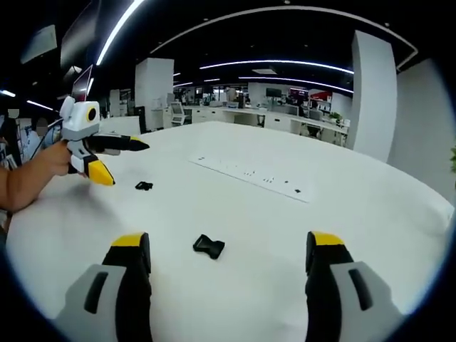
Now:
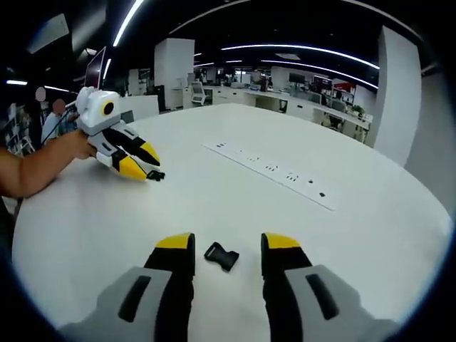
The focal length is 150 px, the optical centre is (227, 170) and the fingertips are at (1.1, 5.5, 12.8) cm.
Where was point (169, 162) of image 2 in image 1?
[155, 175]
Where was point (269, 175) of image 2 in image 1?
[247, 179]
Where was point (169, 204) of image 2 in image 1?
[157, 208]
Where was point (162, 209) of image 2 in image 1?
[150, 213]
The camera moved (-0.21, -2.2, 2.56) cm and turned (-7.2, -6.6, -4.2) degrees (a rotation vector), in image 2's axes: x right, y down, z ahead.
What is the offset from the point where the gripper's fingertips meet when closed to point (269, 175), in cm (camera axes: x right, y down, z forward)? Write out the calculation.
Match in image 1: (247, 179)
Lens distortion: small
With the camera's turn undone = (247, 179) rotated by (7.2, 6.6, 4.2) degrees = (265, 162)
Disparity in y = 162 - 175 = -13 px
Pixels from centre = 162 - 170 = -8 px
Depth = (focal length * move down - pixels from centre * move ahead) / disparity = (150 * (-2.2) - (-8) * 2.56) / (-13) = (-330 - (-20.48)) / (-13) = -309.52 / (-13) = 23.8 cm
Right of the camera: about 6.9 cm
Down from the camera: about 0.8 cm
From the fingertips = (right, down, depth) - fingertips = (6.9, 0.8, 23.8) - (1.1, 5.5, 12.8) = (5.8, -4.7, 11.0) cm
If I closed now, would that point be between the fingertips? no
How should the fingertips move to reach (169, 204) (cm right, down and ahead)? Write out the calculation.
Match in image 1: (157, 208)
Lens distortion: small
With the camera's turn undone = (157, 208) rotated by (7.2, 6.6, 4.2) degrees = (177, 183)
Disparity in y = 183 - 204 = -21 px
Pixels from centre = 183 - 170 = 13 px
Depth = (focal length * move down - pixels from centre * move ahead) / disparity = (150 * (-2.2) - 13 * 2.56) / (-21) = (-330 - 33.28) / (-21) = -363.28 / (-21) = 17.3 cm
Right of the camera: about -7.1 cm
Down from the camera: about 4.2 cm
From the fingertips = (right, down, depth) - fingertips = (-7.1, 4.2, 17.3) - (1.1, 5.5, 12.8) = (-8.2, -1.3, 4.5) cm
If I closed now, would that point be between the fingertips? no
